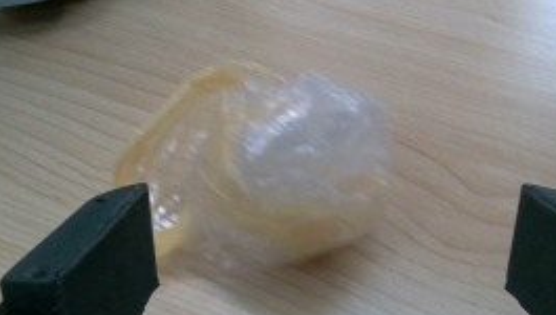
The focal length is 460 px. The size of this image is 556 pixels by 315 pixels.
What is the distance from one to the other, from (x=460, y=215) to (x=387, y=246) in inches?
1.13

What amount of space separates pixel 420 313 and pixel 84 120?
6.33 inches

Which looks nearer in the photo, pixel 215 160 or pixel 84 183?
pixel 215 160

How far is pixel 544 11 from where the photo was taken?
0.224 m

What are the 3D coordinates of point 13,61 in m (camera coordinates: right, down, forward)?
(-0.137, -0.049, 0.243)

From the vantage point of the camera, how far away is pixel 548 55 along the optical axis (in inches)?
7.99

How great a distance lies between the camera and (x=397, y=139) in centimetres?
18.0

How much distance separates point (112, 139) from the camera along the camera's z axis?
19.6 centimetres

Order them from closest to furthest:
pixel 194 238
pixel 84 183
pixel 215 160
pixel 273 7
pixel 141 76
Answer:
pixel 215 160 < pixel 194 238 < pixel 84 183 < pixel 141 76 < pixel 273 7

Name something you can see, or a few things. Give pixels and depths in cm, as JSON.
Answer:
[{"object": "wad", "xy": [267, 171], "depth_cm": 12.2}]

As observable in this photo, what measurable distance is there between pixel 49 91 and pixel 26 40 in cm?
5.3

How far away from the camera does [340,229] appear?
0.134 metres

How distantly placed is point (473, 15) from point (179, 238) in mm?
180

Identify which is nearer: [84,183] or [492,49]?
[84,183]

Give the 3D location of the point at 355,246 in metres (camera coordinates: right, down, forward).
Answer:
(0.026, 0.030, 0.151)

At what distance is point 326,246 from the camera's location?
139 mm

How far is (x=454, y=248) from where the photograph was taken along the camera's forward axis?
0.147 m

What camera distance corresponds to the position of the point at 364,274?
144mm
